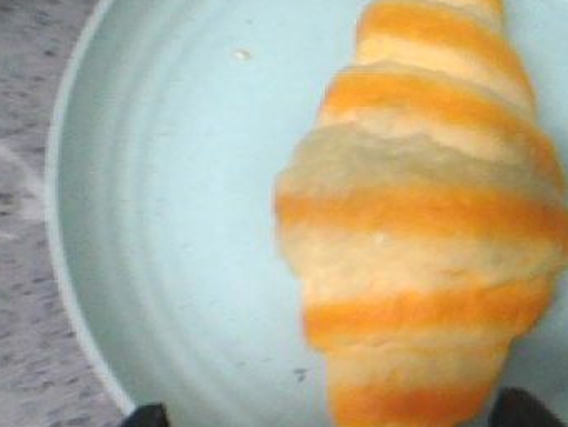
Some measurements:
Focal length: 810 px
In this picture, how far from the camera is pixel (222, 291), in m? 0.243
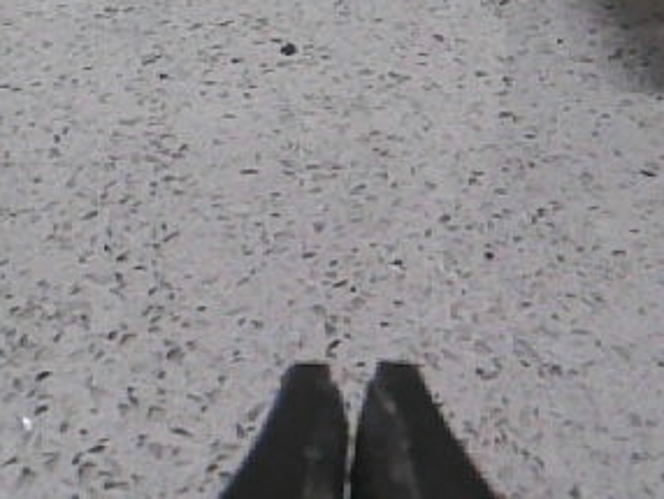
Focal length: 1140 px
In this picture, how far from the camera is pixel (233, 98), in m? 0.244
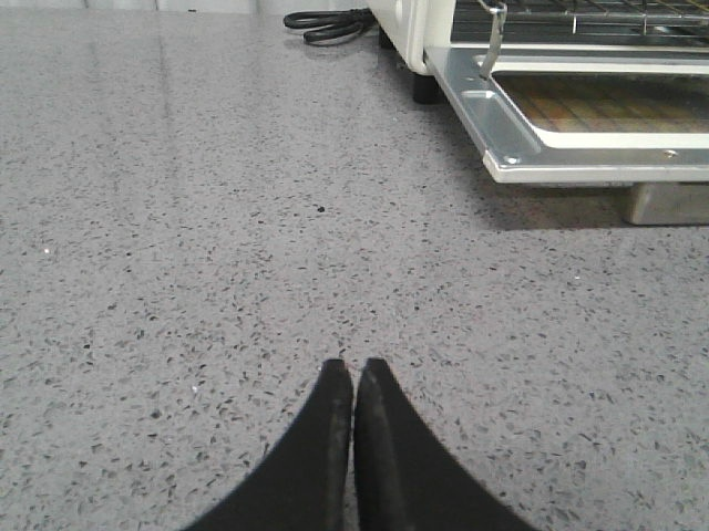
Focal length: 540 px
In this picture, how far from the camera is pixel (80, 491), in m? 0.142
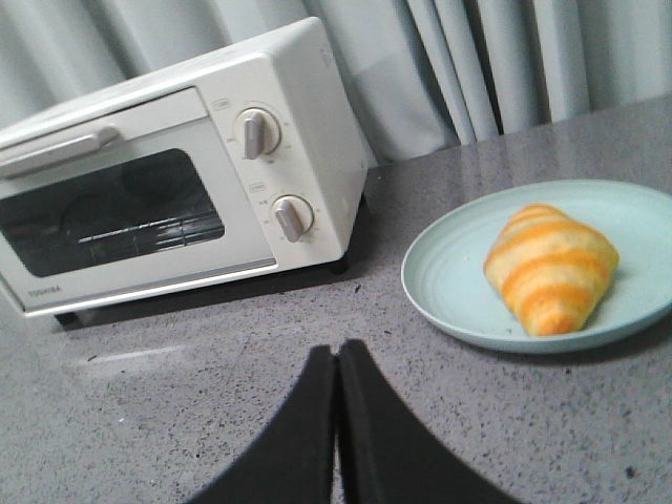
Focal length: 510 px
In this picture, how far from the camera is pixel (649, 81), in m? 0.612
